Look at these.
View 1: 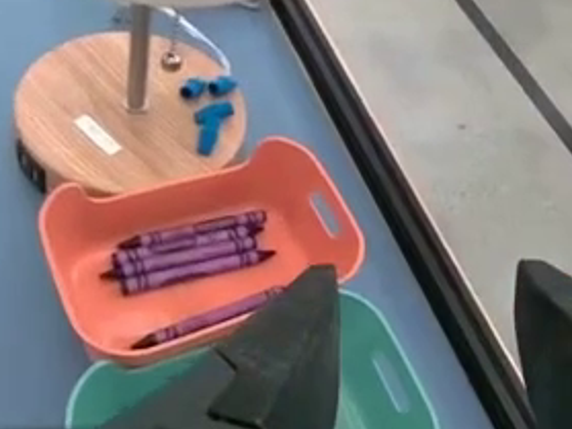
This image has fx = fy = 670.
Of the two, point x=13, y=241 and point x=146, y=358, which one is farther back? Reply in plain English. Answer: Point x=13, y=241 is the farther one.
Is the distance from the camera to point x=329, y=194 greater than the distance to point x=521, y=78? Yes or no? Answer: No.
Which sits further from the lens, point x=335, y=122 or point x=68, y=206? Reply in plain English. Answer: Farther: point x=335, y=122
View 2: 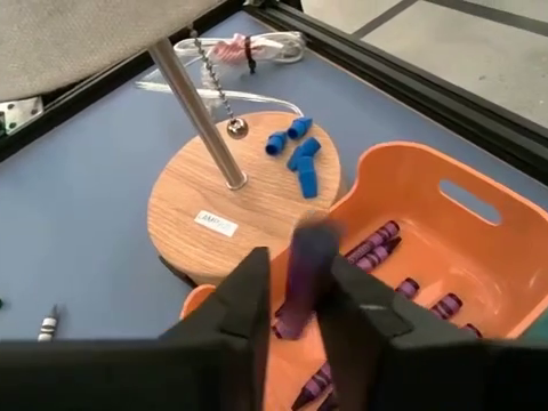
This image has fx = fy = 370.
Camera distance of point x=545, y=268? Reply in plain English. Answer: Around 155 millimeters.
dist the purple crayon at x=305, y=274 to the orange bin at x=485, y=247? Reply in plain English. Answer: It comes to 142 millimeters.
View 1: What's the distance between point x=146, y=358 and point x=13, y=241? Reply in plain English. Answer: That's roughly 130 millimeters.
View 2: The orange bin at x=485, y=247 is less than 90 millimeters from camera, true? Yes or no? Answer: No.
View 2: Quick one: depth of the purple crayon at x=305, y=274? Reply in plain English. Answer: Roughly 89 millimeters.
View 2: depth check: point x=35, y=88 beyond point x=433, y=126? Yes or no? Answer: No.
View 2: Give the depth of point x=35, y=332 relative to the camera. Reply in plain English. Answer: Somewhere near 270 millimeters.
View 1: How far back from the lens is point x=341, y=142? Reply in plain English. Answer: 492 millimeters or so.
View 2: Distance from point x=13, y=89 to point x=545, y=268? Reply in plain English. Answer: It comes to 202 millimeters.
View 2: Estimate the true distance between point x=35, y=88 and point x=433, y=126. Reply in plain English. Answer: Estimated: 252 millimeters.
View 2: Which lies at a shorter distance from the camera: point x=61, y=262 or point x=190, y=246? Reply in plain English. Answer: Point x=190, y=246 sits closer.
